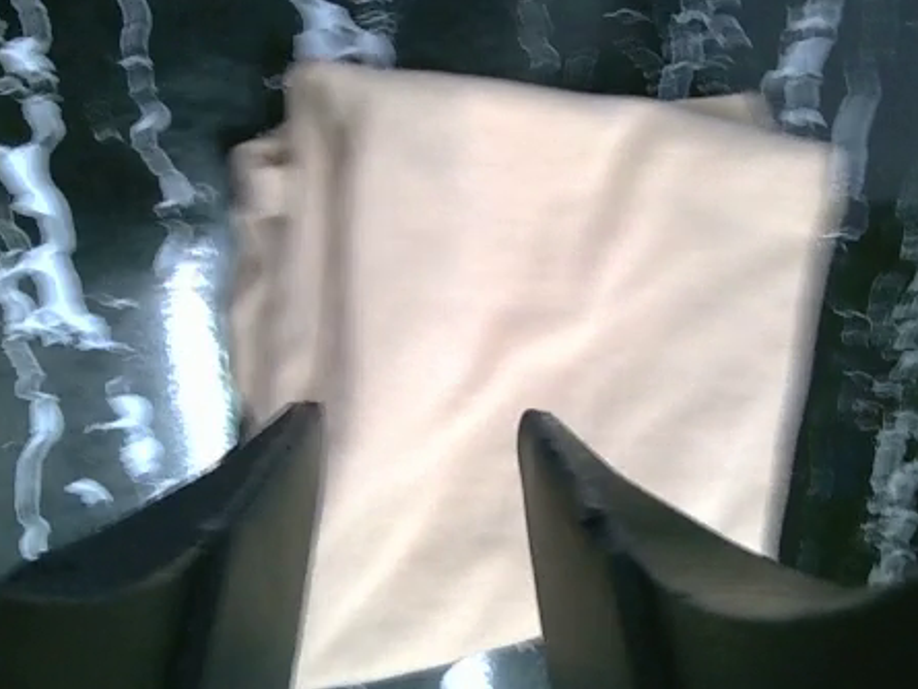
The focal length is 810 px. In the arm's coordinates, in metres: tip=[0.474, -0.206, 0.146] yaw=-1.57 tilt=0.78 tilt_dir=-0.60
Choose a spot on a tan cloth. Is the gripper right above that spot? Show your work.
Tan cloth: at (471, 250)
Where the gripper would land: (226, 295)
Error right in the image: about 0.074 m
Error up in the image: about 0.014 m
Image right, in the arm's axes = (cos(yaw), sin(yaw)) = (cos(-1.57), sin(-1.57)) = (0.001, -1.000)
Image up, in the arm's axes = (-sin(yaw), cos(yaw)) = (1.000, 0.001)
Move = error right * image right + error up * image up = 0.074 * (0.001, -1.000) + 0.014 * (1.000, 0.001) = (0.014, -0.074) m
Target = tip + move = (0.474, -0.206) + (0.014, -0.074) = (0.488, -0.280) m
Length of the move = sqrt(0.014^2 + (-0.074)^2) = 0.075 m
Lined up (within 0.02 m)? 0.075 >= 0.02, so no
